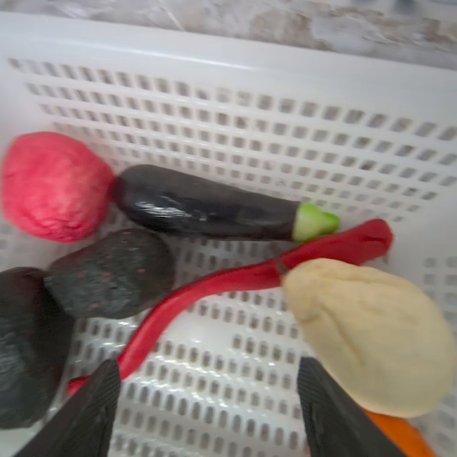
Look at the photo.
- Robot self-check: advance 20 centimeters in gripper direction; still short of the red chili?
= no
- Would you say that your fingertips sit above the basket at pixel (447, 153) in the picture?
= no
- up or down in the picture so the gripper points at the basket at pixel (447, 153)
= up
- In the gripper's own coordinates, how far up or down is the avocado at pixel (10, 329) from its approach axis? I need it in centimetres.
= down by 2.7
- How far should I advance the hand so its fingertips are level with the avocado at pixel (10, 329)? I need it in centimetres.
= 4.5
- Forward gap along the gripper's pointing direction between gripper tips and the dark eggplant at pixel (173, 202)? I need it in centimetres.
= 9.3
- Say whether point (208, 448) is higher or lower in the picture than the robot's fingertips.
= lower
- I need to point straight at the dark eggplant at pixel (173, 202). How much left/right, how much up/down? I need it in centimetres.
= left by 2.2, up by 2.5
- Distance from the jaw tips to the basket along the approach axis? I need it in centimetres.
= 6.4
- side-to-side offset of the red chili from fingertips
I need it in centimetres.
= right by 9.8
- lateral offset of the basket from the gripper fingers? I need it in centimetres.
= right by 11.8
